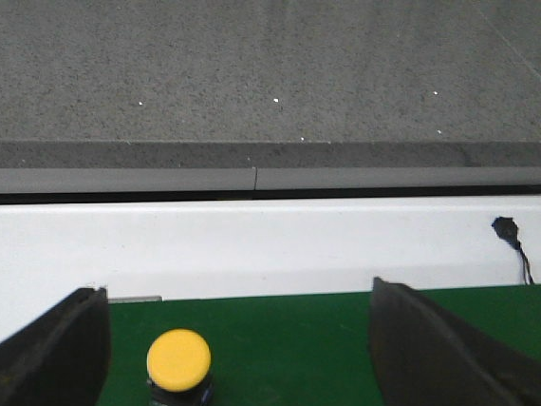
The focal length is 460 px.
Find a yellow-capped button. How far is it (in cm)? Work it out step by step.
Pixel: (178, 357)
Edge pixels: (147, 360), (210, 360)
Size in pixels = 210 - 147 = 63 px
Real size ≈ 3.7 cm
Distance from the camera = focal length · real size / size in pixels = 460 · 3.7 / 63 = 27.0 cm
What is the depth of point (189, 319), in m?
0.383
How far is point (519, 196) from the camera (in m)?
0.599
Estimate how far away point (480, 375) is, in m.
0.074
